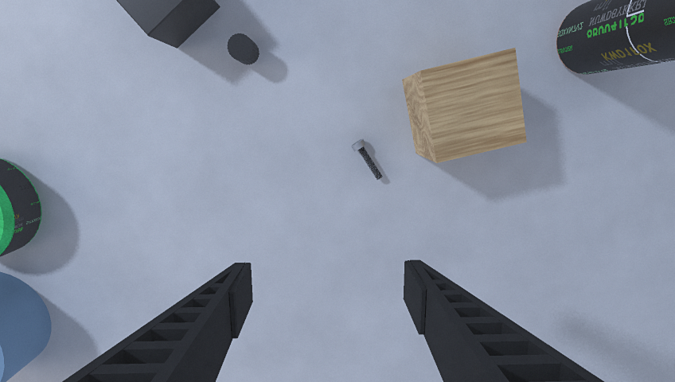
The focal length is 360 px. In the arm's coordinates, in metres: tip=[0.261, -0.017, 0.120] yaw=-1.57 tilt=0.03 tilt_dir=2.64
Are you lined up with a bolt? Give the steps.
Bolt: at (367, 157)
Spot straight below the gripper: (330, 197)
Error right in the image ≈ 0.031 m
Error up in the image ≈ 0.034 m
Image right, in the arm's axes = (cos(yaw), sin(yaw)) = (cos(-1.57), sin(-1.57)) = (0.001, -1.000)
Image up, in the arm's axes = (-sin(yaw), cos(yaw)) = (1.000, 0.001)
Move = error right * image right + error up * image up = 0.031 * (0.001, -1.000) + 0.034 * (1.000, 0.001) = (0.034, -0.031) m
New position = tip + move = (0.261, -0.017) + (0.034, -0.031) = (0.295, -0.048) m
Distance to move = sqrt(0.034^2 + (-0.031)^2) = 0.046 m
Lined up (within 0.02 m)? 0.046 >= 0.02, so no
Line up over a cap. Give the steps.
Cap: at (243, 48)
Spot straight below the gripper: (330, 197)
Error right in the image ≈ -0.061 m
Error up in the image ≈ 0.116 m
Image right, in the arm's axes = (cos(yaw), sin(yaw)) = (cos(-1.57), sin(-1.57)) = (0.001, -1.000)
Image up, in the arm's axes = (-sin(yaw), cos(yaw)) = (1.000, 0.001)
Move = error right * image right + error up * image up = -0.061 * (0.001, -1.000) + 0.116 * (1.000, 0.001) = (0.116, 0.061) m
New position = tip + move = (0.261, -0.017) + (0.116, 0.061) = (0.377, 0.044) m
Distance to move = sqrt(0.116^2 + 0.061^2) = 0.131 m
Lined up before moving (within 0.02 m)? 0.131 >= 0.02, so no
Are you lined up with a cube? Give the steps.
Cube: at (466, 107)
Spot straight below the gripper: (330, 197)
Error right in the image ≈ 0.090 m
Error up in the image ≈ 0.073 m
Image right, in the arm's axes = (cos(yaw), sin(yaw)) = (cos(-1.57), sin(-1.57)) = (0.001, -1.000)
Image up, in the arm's axes = (-sin(yaw), cos(yaw)) = (1.000, 0.001)
Move = error right * image right + error up * image up = 0.090 * (0.001, -1.000) + 0.073 * (1.000, 0.001) = (0.073, -0.090) m
New position = tip + move = (0.261, -0.017) + (0.073, -0.090) = (0.334, -0.107) m
Distance to move = sqrt(0.073^2 + (-0.090)^2) = 0.116 m
Lined up (within 0.02 m)? 0.116 >= 0.02, so no
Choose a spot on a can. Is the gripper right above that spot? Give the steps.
Can: at (617, 35)
Spot straight below the gripper: (330, 197)
Error right in the image ≈ 0.179 m
Error up in the image ≈ 0.116 m
Image right, in the arm's axes = (cos(yaw), sin(yaw)) = (cos(-1.57), sin(-1.57)) = (0.001, -1.000)
Image up, in the arm's axes = (-sin(yaw), cos(yaw)) = (1.000, 0.001)
Move = error right * image right + error up * image up = 0.179 * (0.001, -1.000) + 0.116 * (1.000, 0.001) = (0.116, -0.179) m
New position = tip + move = (0.261, -0.017) + (0.116, -0.179) = (0.377, -0.196) m
Distance to move = sqrt(0.116^2 + (-0.179)^2) = 0.213 m
Lined up (within 0.02 m)? 0.213 >= 0.02, so no
